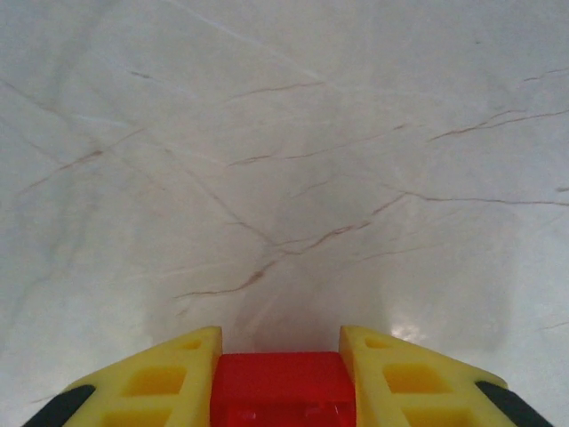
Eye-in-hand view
[INFO] 3D dist point x=452, y=364 to the red lego seen at x=283, y=387: 3.4 centimetres
[INFO] point x=221, y=230 to point x=344, y=115 straight line: 4.4 centimetres
[INFO] real distance point x=48, y=54 to point x=490, y=199: 12.2 centimetres
[INFO] point x=393, y=39 to point x=437, y=32 dist: 1.1 centimetres
[INFO] lens-to-red lego seen at x=283, y=387 distance: 6.9 centimetres
[INFO] depth order point x=48, y=54 vs point x=452, y=364 - farther: point x=48, y=54
